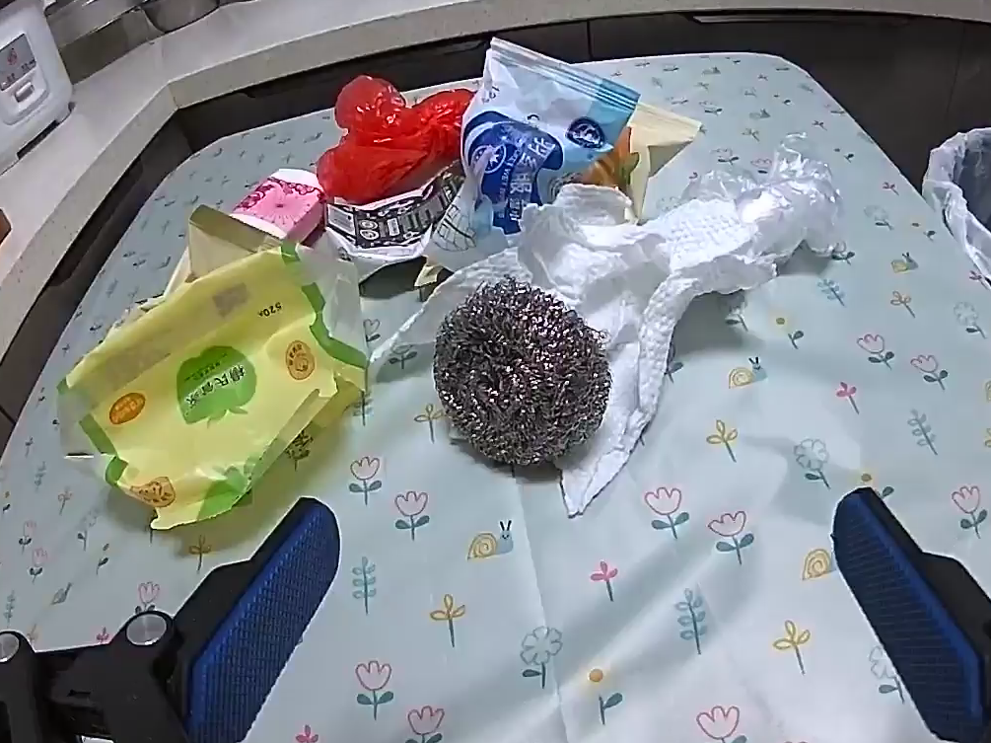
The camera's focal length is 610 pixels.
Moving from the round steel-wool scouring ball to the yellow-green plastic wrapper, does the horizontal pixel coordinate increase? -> no
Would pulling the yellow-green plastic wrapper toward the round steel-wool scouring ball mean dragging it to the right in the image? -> yes
